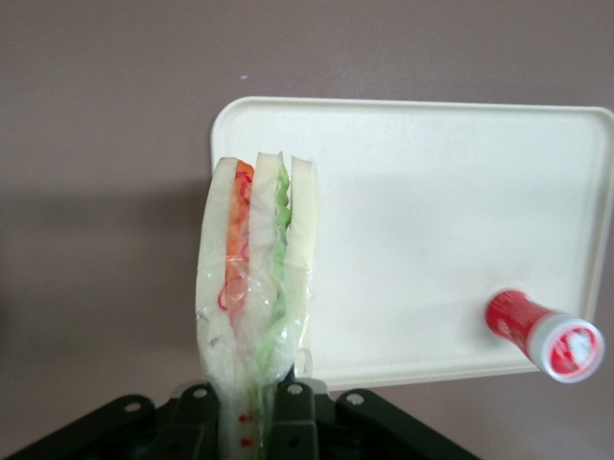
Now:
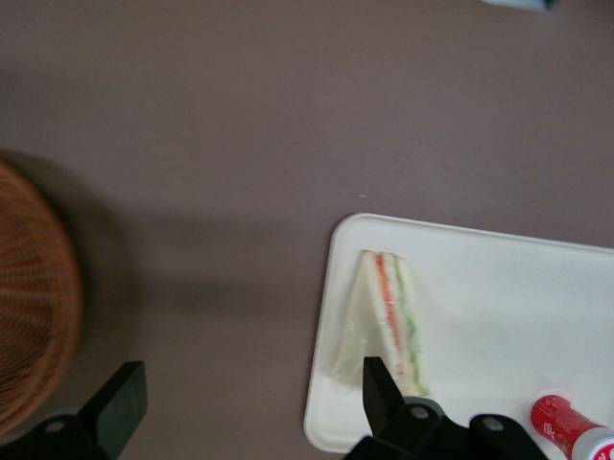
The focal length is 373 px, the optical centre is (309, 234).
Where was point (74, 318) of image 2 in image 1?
out of view
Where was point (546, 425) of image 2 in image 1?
[501, 322]
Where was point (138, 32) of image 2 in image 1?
out of view
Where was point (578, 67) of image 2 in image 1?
out of view
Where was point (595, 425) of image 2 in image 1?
[550, 313]
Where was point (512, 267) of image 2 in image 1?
[446, 145]
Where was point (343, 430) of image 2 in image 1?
hidden
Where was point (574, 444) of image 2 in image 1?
[527, 336]
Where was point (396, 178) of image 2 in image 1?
[283, 46]
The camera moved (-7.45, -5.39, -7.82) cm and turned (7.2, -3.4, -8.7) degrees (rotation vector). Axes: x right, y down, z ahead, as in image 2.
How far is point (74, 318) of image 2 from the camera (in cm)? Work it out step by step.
In image 1: out of view, so can't triangulate
Estimated depth ≈ 33.2 cm
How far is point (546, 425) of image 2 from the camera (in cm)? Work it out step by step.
In image 1: (501, 322)
Lens distortion: small
With the camera's turn undone = (501, 322) rotated by (-7.2, 3.4, 8.7) degrees = (519, 410)
Shift in x = 519 - 546 = -27 px
Pixels from centre = 519 - 309 = 210 px
Depth = (focal length · move right - pixels from centre · move ahead) / shift = (373 · (-7.45) - 210 · (-7.82)) / (-27) = (-2778.85 - (-1642.2)) / (-27) = -1136.65 / (-27) = 42.1 cm
